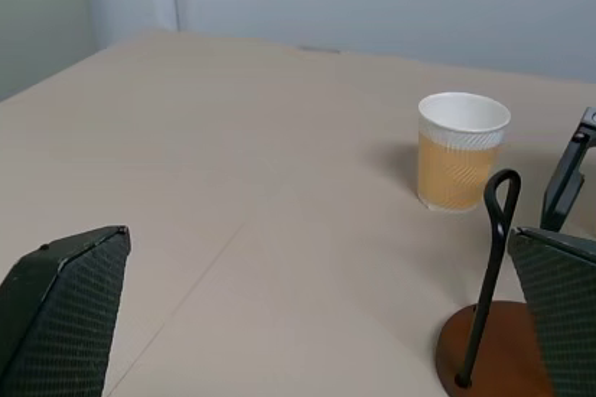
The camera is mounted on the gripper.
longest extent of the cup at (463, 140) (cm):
9.5
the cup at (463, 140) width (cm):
5.7
